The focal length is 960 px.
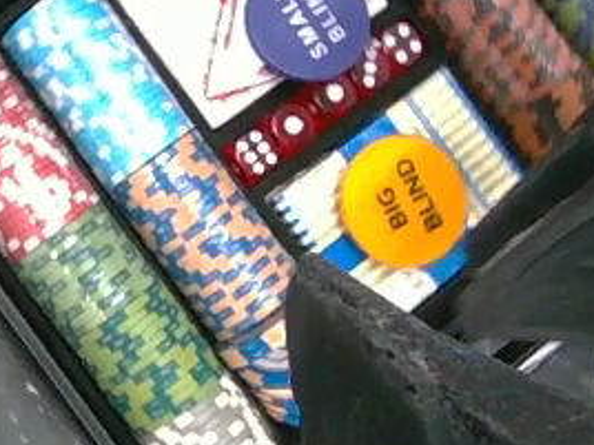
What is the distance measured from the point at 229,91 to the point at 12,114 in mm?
84

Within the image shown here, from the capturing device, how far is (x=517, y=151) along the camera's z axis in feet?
1.32

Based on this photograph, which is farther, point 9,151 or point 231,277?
point 231,277

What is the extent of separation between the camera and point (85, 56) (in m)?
0.32

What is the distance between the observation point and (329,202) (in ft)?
1.21

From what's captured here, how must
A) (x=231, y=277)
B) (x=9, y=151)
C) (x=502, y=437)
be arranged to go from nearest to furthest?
(x=502, y=437) < (x=9, y=151) < (x=231, y=277)

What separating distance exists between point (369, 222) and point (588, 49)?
12.0 cm

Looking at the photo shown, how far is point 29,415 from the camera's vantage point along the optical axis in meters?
0.35

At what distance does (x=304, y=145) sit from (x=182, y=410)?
11.2cm

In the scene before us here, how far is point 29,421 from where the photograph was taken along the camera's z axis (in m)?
0.35

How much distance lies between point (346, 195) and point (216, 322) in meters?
0.07

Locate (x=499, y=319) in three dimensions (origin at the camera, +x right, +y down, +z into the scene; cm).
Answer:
(5.2, 2.5, 27.5)

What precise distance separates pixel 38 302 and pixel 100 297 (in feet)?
0.08

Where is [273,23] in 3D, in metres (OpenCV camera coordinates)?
(-0.009, -0.074, 0.359)

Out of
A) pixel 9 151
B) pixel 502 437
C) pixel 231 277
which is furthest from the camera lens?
pixel 231 277

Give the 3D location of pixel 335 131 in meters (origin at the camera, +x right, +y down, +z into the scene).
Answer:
(0.013, -0.035, 0.380)

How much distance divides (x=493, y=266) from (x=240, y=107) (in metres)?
0.13

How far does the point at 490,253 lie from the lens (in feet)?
0.98

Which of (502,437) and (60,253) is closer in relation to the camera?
(502,437)

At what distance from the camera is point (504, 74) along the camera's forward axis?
0.39 m

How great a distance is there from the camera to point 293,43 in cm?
36.1

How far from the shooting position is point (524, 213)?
11.48 inches
